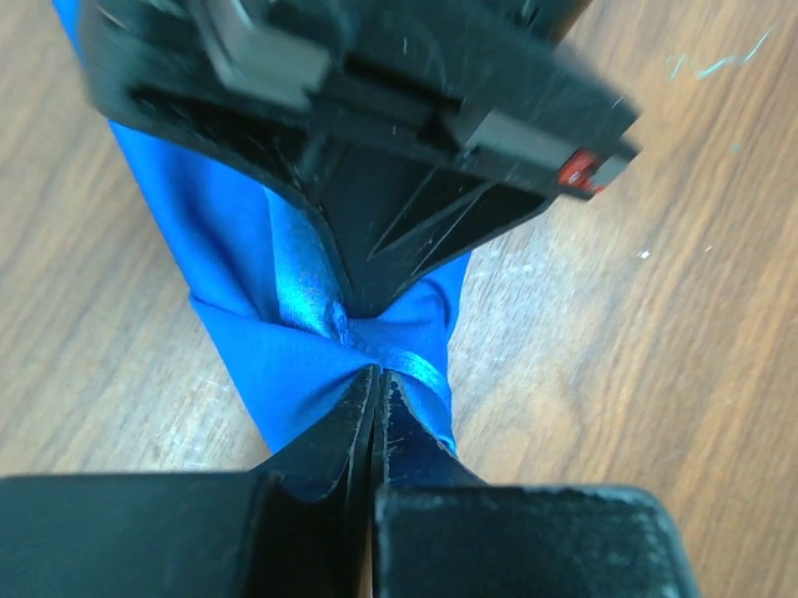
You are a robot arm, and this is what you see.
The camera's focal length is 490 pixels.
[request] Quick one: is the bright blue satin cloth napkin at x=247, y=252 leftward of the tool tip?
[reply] Yes
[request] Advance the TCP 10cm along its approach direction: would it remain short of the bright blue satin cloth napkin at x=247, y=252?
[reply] No
